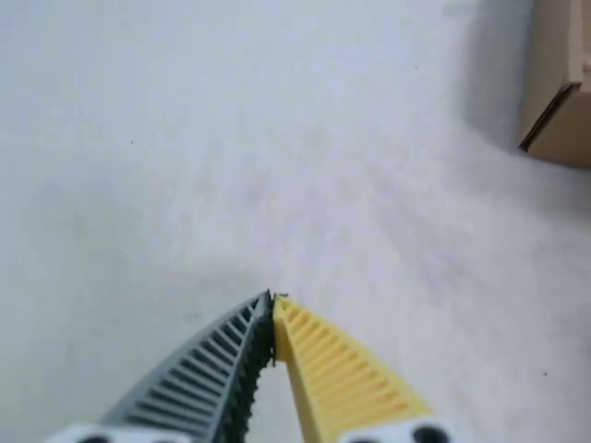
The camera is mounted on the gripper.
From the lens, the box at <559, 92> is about 5.9 in away.
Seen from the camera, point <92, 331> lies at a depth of 6.8 in.
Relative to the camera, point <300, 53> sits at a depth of 8.8 in.
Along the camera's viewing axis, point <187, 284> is 7.0 in out.
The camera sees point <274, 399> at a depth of 6.1 in.
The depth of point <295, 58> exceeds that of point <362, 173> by 1.3 in.
